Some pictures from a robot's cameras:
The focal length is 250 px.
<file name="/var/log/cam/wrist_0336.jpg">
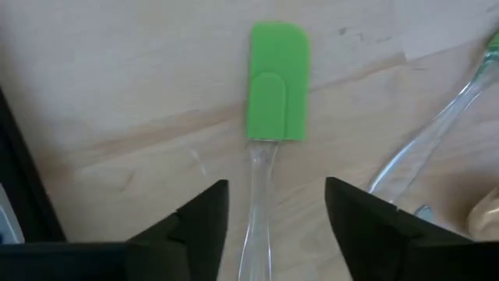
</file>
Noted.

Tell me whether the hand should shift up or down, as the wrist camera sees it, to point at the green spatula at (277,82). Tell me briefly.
Direction: up.
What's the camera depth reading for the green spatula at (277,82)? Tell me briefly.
The depth is 138 millimetres.
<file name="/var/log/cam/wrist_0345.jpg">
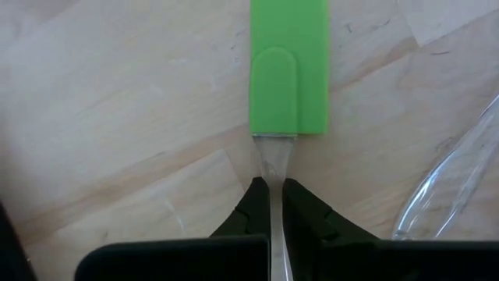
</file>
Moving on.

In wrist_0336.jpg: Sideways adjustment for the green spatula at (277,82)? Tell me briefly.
Something like 4 millimetres to the right.
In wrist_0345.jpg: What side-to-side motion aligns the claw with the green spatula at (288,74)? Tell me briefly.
Around 4 millimetres to the right.
